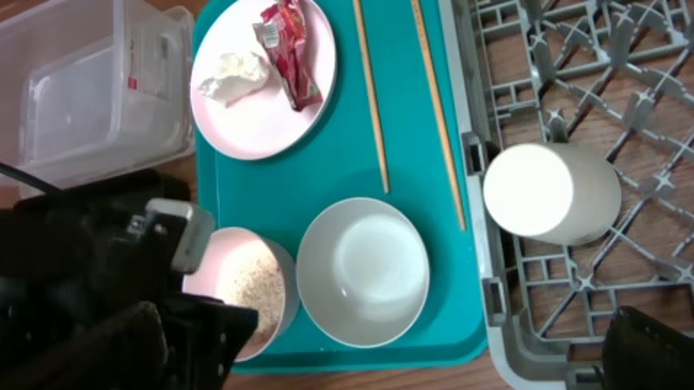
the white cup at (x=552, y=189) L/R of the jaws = right
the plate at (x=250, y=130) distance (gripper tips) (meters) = 0.437
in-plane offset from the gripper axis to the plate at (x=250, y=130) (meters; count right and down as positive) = (-0.142, 0.111)
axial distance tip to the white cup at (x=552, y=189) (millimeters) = 173
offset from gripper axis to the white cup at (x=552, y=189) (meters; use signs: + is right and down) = (0.099, 0.061)
